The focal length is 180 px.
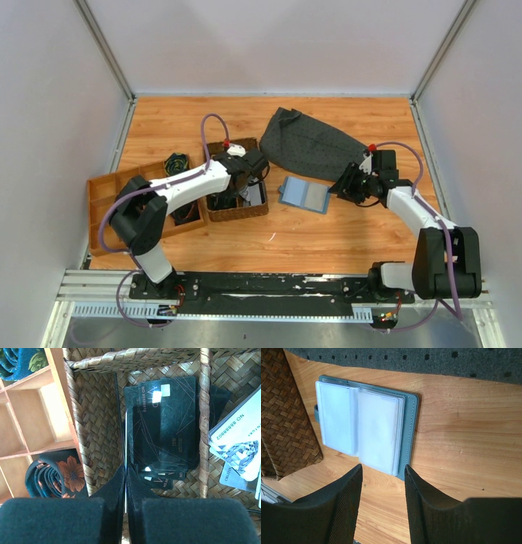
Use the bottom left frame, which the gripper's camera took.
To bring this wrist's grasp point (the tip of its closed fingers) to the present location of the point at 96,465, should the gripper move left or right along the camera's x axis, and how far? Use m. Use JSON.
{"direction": "left", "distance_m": 0.029}

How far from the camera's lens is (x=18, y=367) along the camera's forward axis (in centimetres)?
17.9

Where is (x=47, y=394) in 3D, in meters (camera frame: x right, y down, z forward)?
(-0.119, -0.073, 0.248)

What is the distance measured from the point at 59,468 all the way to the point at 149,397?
0.374 feet

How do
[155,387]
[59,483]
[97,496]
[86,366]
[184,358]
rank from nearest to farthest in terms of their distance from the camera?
[97,496] < [86,366] < [184,358] < [155,387] < [59,483]

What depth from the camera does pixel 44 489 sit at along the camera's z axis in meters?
0.228

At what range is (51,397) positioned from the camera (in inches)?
9.70

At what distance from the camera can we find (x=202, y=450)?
0.109 meters

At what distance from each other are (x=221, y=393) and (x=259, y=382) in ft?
0.094

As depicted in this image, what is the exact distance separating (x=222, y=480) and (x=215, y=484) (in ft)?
0.033

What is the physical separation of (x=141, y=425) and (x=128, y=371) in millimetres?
59

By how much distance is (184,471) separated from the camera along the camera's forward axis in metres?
0.183

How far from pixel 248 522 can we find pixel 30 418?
26.7cm

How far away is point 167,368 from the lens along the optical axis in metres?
0.174

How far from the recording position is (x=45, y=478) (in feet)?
0.749

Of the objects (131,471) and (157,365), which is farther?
(157,365)

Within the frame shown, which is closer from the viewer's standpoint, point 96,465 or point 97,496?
point 97,496

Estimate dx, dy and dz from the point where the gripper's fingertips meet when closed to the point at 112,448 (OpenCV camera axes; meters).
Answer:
(-0.016, -0.017, 0.050)

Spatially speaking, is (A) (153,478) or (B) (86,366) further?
(A) (153,478)

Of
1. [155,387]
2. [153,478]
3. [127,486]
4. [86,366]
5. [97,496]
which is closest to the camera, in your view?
[97,496]

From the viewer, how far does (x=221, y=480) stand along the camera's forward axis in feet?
0.587

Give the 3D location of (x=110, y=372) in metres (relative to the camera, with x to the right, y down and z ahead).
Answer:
(-0.021, -0.076, 0.182)

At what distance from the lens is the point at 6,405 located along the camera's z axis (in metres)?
0.288

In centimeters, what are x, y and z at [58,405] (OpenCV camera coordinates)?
(-10.2, -5.7, 24.6)

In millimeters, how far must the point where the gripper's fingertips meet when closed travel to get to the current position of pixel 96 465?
34

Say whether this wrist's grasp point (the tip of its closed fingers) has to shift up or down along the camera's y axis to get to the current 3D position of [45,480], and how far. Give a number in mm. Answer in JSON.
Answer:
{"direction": "down", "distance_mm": 26}

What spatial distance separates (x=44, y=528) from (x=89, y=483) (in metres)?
0.131
